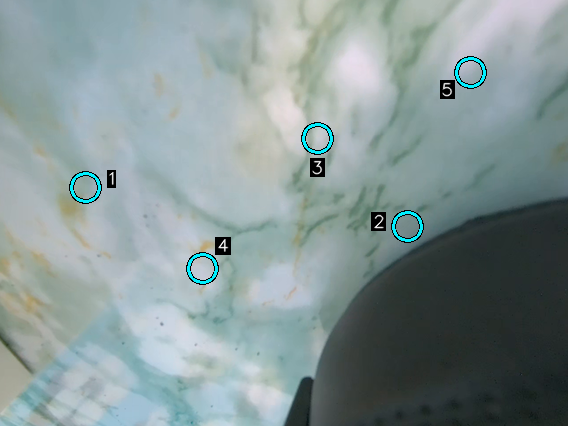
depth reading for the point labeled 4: 97 mm
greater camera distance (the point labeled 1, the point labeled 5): the point labeled 1
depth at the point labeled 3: 60 mm
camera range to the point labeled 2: 63 mm
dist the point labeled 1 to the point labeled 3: 70 mm
